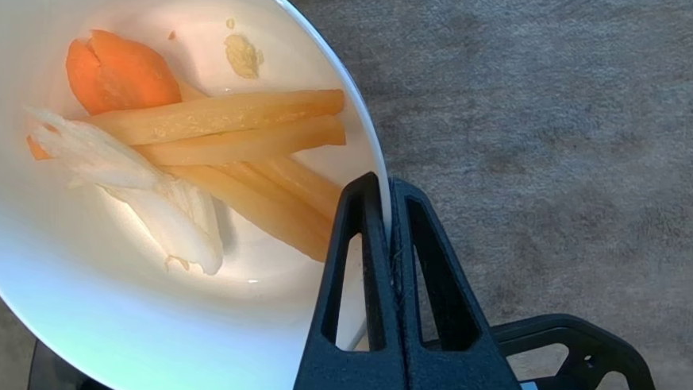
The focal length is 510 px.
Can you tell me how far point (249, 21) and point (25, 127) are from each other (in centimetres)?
6.8

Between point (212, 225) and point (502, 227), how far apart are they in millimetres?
670

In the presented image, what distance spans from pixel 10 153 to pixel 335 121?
0.088 metres

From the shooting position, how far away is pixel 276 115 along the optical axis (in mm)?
136

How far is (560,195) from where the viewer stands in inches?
29.36

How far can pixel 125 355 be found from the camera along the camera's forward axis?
14.5 centimetres

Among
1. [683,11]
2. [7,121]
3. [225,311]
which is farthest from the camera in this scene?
[683,11]

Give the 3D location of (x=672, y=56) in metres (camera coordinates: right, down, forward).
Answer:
(0.436, -0.184, 0.684)

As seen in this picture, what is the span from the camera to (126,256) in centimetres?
16.1

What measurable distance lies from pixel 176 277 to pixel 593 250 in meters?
0.731

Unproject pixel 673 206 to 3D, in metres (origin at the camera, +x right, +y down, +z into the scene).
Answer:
(0.470, 0.016, 0.732)

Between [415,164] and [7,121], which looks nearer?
[7,121]

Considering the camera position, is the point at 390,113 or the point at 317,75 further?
the point at 390,113

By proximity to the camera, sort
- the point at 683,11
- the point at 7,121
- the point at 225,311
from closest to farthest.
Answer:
the point at 7,121, the point at 225,311, the point at 683,11

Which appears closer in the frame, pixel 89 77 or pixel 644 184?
pixel 89 77

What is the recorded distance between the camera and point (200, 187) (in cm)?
14.7

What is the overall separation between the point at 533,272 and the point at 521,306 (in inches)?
2.37

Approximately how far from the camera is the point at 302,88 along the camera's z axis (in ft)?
0.468

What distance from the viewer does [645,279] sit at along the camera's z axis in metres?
0.760

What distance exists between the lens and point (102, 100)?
142 millimetres

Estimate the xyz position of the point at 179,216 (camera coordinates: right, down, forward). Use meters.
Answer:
(-0.050, 0.007, 0.152)

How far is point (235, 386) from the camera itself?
139 mm

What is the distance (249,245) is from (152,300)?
0.113 ft
